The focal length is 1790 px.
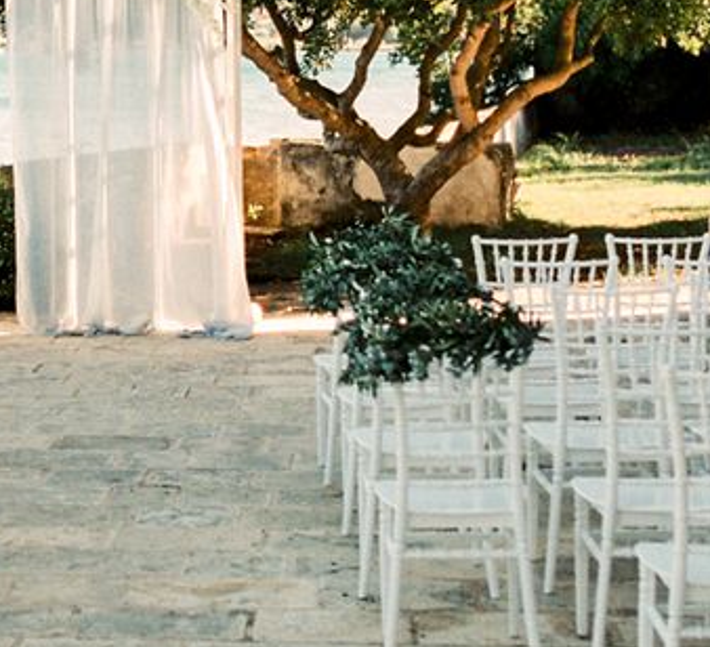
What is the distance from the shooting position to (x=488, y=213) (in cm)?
1542

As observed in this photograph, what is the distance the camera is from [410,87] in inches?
2763

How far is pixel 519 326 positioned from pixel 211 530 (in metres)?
1.74

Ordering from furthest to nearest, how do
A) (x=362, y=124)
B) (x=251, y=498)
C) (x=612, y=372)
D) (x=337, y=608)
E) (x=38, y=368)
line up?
(x=362, y=124) → (x=38, y=368) → (x=251, y=498) → (x=337, y=608) → (x=612, y=372)

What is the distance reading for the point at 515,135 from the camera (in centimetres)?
2327

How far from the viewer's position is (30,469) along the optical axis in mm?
6953

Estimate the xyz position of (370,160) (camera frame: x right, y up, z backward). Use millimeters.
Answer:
(122, 1241, -13653)

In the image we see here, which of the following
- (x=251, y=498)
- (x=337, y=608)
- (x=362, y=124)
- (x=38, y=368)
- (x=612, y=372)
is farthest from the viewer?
(x=362, y=124)

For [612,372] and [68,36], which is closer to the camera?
[612,372]

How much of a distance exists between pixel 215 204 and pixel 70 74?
44.8 inches

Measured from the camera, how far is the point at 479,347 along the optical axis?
4.67 meters

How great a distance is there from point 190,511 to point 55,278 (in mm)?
4391

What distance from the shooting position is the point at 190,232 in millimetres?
10434

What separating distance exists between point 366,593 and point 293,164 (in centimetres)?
1041

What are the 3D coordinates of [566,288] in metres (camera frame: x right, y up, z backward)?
(0.62, 0.11, -5.34)

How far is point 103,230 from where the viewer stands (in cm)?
1037

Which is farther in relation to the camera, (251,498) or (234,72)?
(234,72)

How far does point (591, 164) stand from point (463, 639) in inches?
673

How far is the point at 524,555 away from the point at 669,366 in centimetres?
92

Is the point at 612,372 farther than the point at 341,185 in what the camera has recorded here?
No

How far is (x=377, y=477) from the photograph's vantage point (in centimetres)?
499

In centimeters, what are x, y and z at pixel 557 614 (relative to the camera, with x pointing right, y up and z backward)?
(56, -81, -515)

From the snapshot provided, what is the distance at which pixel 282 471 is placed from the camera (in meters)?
6.97
